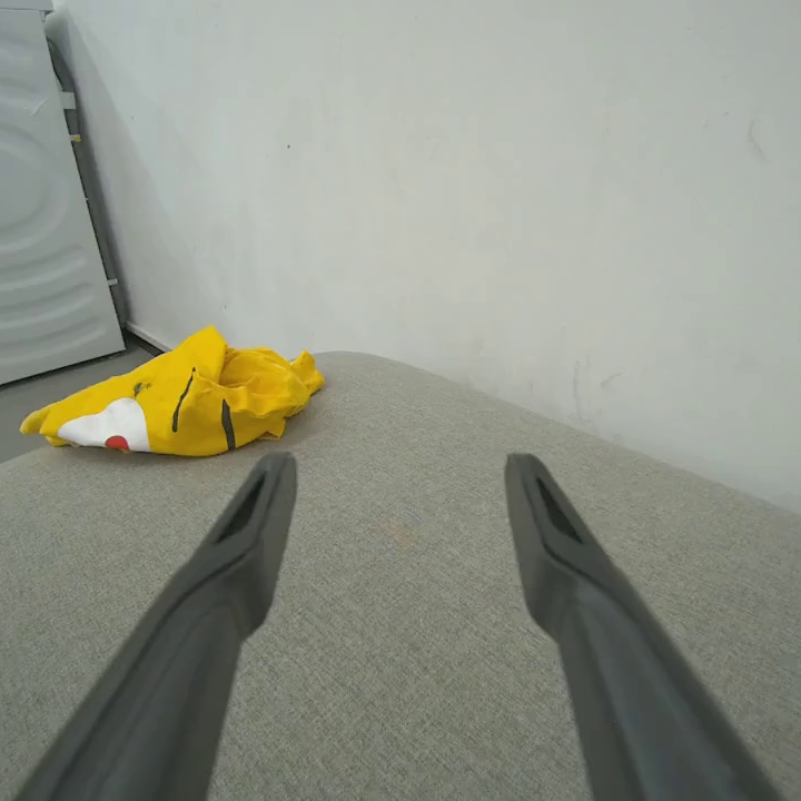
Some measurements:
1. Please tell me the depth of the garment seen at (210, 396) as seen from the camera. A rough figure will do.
0.40 m or so.
